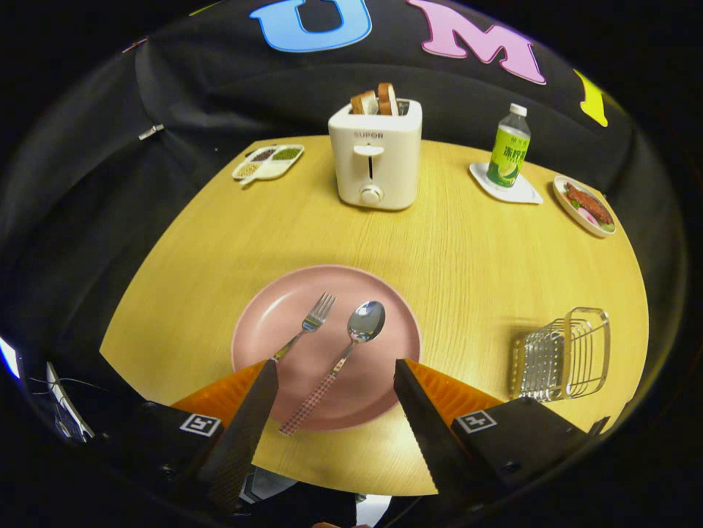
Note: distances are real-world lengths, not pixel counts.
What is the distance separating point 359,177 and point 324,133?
46.4 cm

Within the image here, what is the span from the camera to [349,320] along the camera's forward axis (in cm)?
26.1

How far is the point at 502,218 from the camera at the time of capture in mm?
347

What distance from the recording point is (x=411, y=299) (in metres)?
0.278

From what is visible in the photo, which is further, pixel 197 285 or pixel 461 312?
pixel 197 285

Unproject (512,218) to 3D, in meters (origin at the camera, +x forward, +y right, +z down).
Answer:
(0.345, 0.281, -0.094)

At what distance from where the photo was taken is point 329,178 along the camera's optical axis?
45.5 centimetres

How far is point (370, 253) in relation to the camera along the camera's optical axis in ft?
1.071

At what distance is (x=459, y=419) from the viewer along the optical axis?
0.218 ft

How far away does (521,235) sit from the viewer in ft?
1.054

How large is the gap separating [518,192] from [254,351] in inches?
21.22

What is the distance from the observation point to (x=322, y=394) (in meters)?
0.206

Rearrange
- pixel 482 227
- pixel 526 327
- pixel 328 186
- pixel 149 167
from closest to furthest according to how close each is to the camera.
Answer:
pixel 526 327
pixel 482 227
pixel 328 186
pixel 149 167

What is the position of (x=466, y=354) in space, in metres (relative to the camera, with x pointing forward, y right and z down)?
(0.227, 0.129, 0.113)

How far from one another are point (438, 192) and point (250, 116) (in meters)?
0.673

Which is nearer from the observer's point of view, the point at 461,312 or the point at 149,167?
the point at 461,312

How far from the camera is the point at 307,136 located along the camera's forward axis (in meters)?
0.664

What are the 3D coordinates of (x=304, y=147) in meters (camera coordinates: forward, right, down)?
(0.578, -0.122, -0.369)

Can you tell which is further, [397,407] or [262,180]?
[262,180]

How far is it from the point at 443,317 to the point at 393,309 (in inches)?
2.41

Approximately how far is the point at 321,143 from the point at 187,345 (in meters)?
0.622

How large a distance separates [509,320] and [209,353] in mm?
378

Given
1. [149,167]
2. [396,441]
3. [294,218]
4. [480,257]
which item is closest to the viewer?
[396,441]
